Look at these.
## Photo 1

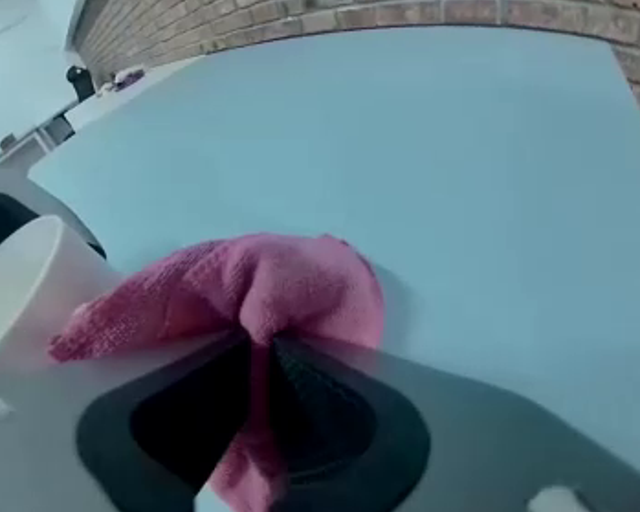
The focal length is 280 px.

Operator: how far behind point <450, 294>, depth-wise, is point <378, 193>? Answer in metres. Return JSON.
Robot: {"result_m": 0.052}
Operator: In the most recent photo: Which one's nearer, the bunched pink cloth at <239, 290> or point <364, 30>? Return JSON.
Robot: {"result": "bunched pink cloth at <239, 290>"}
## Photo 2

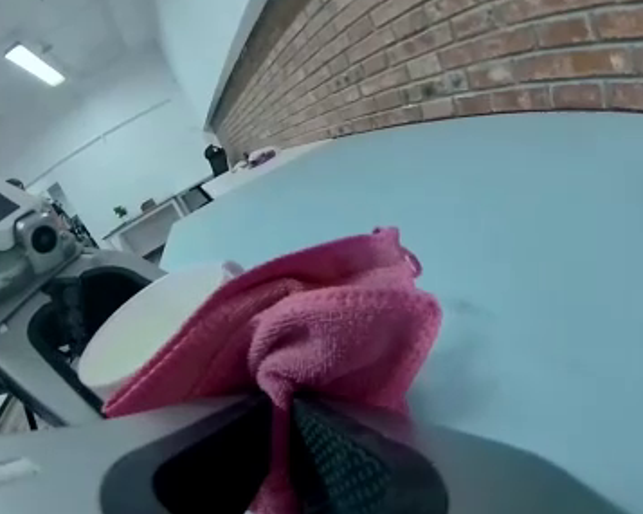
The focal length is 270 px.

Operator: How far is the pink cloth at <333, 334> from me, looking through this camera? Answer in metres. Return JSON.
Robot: {"result_m": 0.096}
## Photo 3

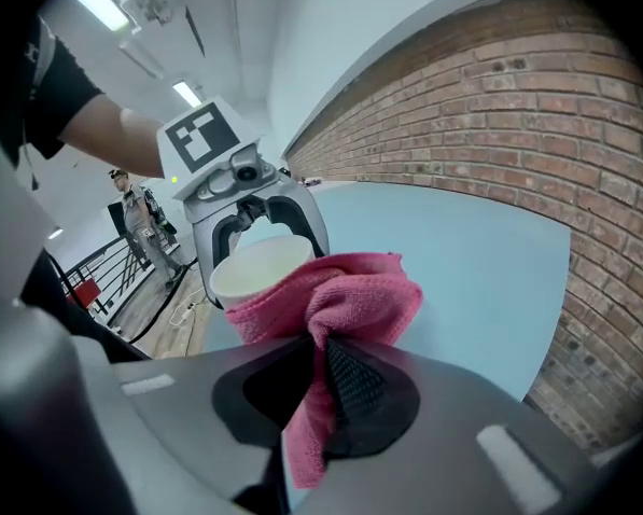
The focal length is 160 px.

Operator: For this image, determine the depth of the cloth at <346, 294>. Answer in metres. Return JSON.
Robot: {"result_m": 0.097}
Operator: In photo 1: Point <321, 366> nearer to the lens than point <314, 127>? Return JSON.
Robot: {"result": true}
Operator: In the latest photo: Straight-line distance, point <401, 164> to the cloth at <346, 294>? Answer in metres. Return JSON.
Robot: {"result_m": 0.870}
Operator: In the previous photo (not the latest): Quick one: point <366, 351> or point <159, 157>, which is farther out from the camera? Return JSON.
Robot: {"result": "point <159, 157>"}
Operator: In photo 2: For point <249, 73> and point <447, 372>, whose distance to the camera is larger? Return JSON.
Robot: {"result": "point <249, 73>"}
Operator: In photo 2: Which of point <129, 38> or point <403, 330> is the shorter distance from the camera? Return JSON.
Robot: {"result": "point <403, 330>"}
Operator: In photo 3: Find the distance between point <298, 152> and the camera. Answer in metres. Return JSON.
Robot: {"result_m": 2.341}
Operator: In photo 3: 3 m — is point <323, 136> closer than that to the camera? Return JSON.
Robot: {"result": true}
